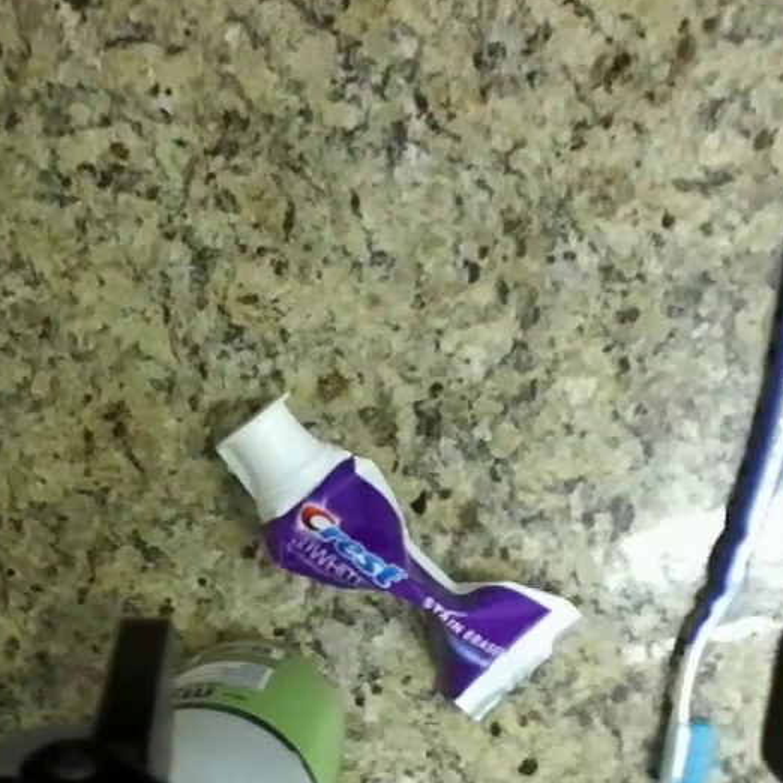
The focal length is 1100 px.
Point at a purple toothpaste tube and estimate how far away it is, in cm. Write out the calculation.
Position in the image: (381, 549)
Edge pixels: (233, 432), (533, 671)
Size in the image = sqrt((533 - 233)**2 + (671 - 432)**2) = 384 px
Real size ~ 12.6 cm
Depth = focal length * real size / size in the image = 1100 * 12.6 / 384 = 36.1 cm
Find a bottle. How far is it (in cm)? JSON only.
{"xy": [299, 704], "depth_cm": 32.7}
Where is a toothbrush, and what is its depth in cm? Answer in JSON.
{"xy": [749, 504], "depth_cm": 35.9}
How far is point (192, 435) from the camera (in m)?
0.390
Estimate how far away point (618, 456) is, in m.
0.368
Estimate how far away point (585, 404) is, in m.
0.367
